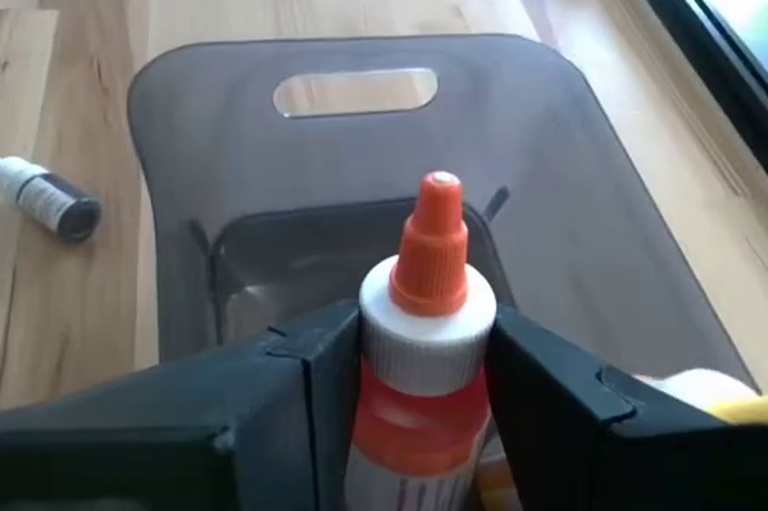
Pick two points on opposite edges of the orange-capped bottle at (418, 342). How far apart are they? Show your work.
Real size ≈ 2.3 cm
Edge pixels: (362, 338), (484, 347)
Size in pixels = √((484 - 362)² + (347 - 338)²) = 122 px
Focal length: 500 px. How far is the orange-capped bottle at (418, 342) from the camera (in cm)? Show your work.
Depth = focal length × real size / size in pixels = 500 × 2.3 / 122 = 9.4 cm
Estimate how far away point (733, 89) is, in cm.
28.5
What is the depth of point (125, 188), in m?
0.21
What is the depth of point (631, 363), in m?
0.20
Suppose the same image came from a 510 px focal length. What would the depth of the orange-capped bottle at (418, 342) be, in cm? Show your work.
Depth = focal length × real size / size in pixels = 510 × 2.3 / 122 = 9.6 cm
